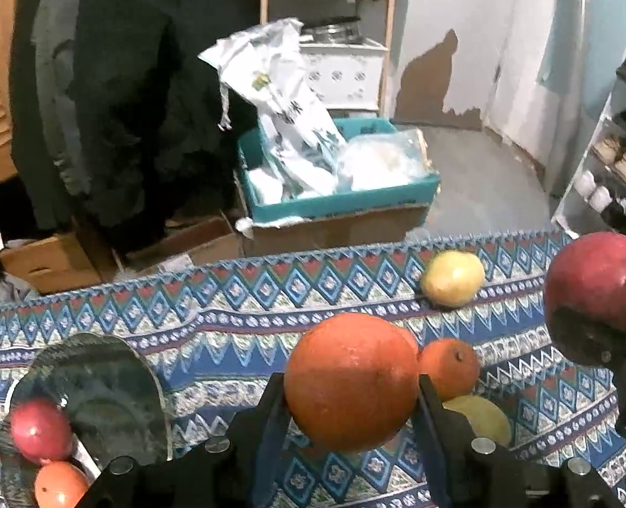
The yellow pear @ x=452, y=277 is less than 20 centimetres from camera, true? Nope
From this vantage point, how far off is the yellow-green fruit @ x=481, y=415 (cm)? 22.6 centimetres
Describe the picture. A gripper holds a round orange fruit above a patterned blue cloth with other fruit and a plate on it, with a teal crate, dark clothes and a shoe rack in the background.
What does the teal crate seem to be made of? Plastic
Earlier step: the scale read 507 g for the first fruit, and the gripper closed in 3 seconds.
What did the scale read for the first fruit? The scale read 507 g.
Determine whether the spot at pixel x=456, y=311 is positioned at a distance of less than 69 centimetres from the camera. Yep
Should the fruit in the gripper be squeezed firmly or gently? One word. Gently
